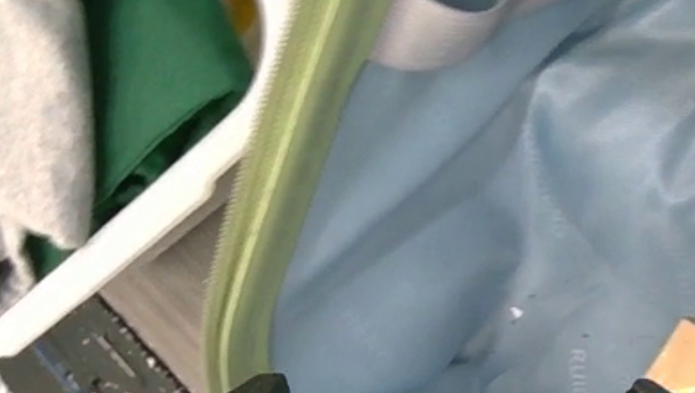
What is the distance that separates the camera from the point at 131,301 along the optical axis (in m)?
0.450

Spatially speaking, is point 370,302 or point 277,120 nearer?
point 277,120

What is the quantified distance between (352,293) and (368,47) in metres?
0.085

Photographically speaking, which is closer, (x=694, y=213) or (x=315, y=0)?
(x=315, y=0)

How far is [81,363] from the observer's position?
0.477 meters

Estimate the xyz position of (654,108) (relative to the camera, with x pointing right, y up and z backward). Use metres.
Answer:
(0.102, 0.030, -0.251)

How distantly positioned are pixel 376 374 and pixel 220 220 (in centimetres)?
16.6

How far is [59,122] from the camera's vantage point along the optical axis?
28.2cm

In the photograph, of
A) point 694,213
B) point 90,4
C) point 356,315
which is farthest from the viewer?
point 90,4

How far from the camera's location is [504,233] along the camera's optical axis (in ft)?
0.959

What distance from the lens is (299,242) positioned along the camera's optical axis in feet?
0.792

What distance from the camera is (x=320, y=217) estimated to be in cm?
24.2

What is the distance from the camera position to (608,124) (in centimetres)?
25.8

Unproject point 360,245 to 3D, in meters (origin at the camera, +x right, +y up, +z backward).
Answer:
(0.005, -0.017, -0.258)

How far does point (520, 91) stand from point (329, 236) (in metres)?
0.083

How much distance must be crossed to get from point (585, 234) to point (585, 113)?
0.151 ft

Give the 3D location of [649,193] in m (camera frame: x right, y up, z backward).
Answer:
(0.102, 0.001, -0.251)

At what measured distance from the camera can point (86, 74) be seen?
278 mm

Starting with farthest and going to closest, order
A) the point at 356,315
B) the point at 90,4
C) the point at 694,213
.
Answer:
the point at 90,4 > the point at 356,315 > the point at 694,213

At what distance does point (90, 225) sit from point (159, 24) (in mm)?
79

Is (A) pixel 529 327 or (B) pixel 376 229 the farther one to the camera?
(A) pixel 529 327

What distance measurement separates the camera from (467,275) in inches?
11.29

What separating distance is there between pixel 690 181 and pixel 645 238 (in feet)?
0.093
